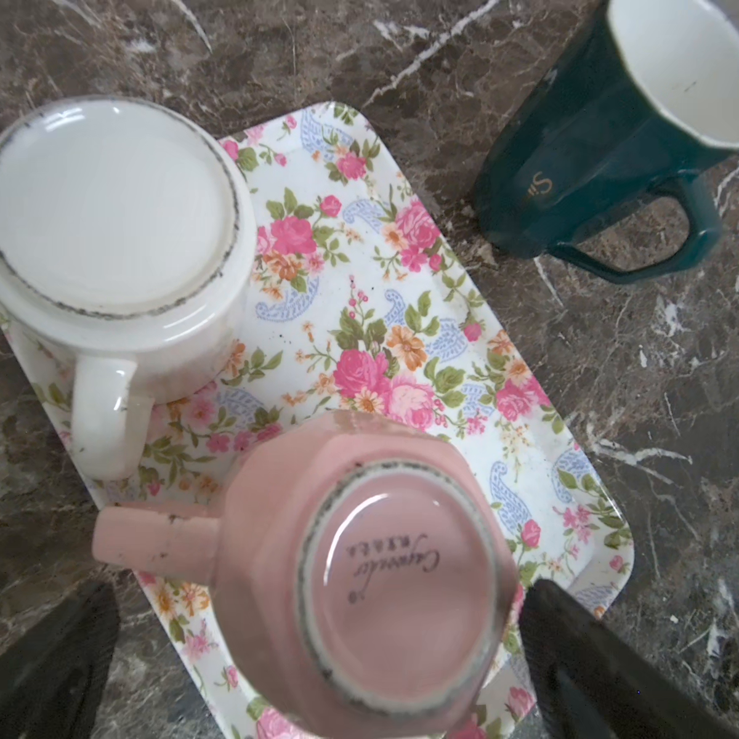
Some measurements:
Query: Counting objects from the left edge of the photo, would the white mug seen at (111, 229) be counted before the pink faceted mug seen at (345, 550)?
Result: yes
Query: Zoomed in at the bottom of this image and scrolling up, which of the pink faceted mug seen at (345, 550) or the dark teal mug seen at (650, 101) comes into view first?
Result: the pink faceted mug
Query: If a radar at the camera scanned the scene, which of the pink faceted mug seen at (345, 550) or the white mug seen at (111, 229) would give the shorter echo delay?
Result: the pink faceted mug
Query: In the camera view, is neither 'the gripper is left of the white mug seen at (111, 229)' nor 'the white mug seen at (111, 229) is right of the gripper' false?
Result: no
